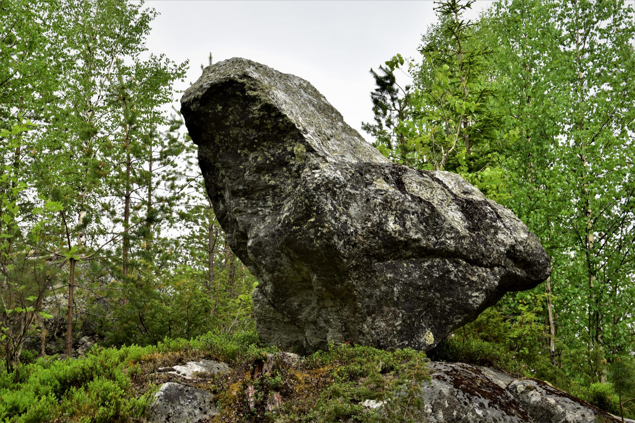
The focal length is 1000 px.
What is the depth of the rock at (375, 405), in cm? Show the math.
Edge pixels: (360, 402), (385, 403)
Physical size ≈ 17.5 cm
Size in pixels = √((385 - 360)² + (403 - 402)²) = 25 px
Distance from the camera = focal length · physical size / size in pixels = 1000 · 17.5 / 25 = 700.0 cm
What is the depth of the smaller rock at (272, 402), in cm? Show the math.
Edge pixels: (273, 391), (273, 410)
Physical size ≈ 13.6 cm
Size in pixels = 410 - 391 = 19 px
Distance from the camera = focal length · physical size / size in pixels = 1000 · 13.6 / 19 = 715.8 cm
